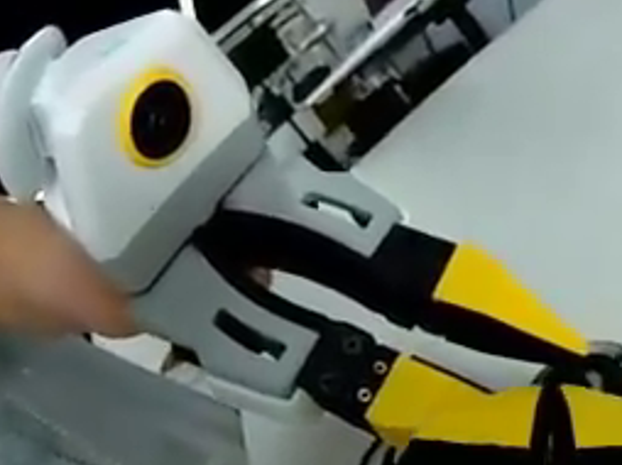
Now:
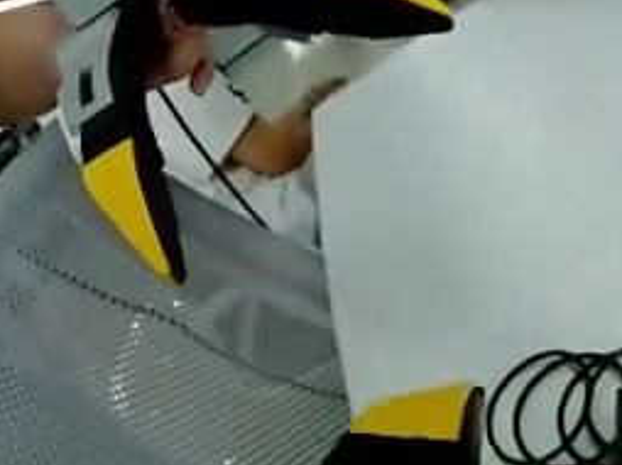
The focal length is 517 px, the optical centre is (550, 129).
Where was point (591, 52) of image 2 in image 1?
[428, 189]
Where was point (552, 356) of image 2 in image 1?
hidden
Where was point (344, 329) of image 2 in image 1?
[254, 449]
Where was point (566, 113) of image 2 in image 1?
hidden
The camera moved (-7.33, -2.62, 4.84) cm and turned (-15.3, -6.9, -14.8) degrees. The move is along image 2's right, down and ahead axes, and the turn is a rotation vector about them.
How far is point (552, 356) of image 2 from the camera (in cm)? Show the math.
Match in image 1: hidden, so can't triangulate
Estimated depth ~ 17.6 cm
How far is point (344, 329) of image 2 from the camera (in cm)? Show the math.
Match in image 1: (254, 449)
Lens distortion: too large to triangulate
Estimated depth ~ 23.1 cm
